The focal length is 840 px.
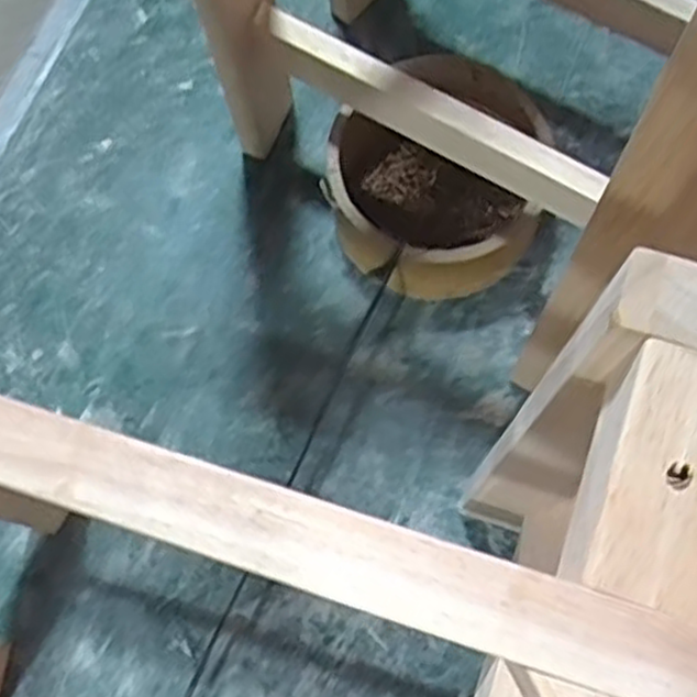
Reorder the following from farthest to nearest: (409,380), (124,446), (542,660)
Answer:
(409,380), (124,446), (542,660)

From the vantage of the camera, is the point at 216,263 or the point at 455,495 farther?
the point at 216,263

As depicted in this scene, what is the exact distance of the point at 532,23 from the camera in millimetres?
928

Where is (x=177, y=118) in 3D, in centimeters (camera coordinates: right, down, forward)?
(-18.6, -25.0, 93.1)

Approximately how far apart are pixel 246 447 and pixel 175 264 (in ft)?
0.709

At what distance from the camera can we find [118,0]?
955 millimetres

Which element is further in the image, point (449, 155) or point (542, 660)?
point (449, 155)

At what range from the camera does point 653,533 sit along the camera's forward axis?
24.9cm

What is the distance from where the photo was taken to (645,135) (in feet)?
1.325

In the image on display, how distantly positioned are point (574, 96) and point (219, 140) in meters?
0.389

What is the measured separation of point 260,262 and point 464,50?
0.330 m

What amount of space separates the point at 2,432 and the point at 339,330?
1.955 feet

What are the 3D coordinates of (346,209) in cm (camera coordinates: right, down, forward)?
(-0.1, -13.0, 79.4)

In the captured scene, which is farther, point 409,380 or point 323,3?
point 323,3

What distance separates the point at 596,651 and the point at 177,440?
0.610m

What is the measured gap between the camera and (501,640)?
0.804 feet

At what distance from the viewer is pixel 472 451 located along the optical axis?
81.9cm

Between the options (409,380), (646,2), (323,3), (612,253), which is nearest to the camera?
(612,253)

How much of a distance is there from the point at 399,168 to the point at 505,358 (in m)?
0.227

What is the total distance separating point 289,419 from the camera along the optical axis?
83.9 cm

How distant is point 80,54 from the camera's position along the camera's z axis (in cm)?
94.4

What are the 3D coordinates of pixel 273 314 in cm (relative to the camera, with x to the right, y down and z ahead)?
(-7.7, -3.4, 86.5)

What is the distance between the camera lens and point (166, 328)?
864 mm
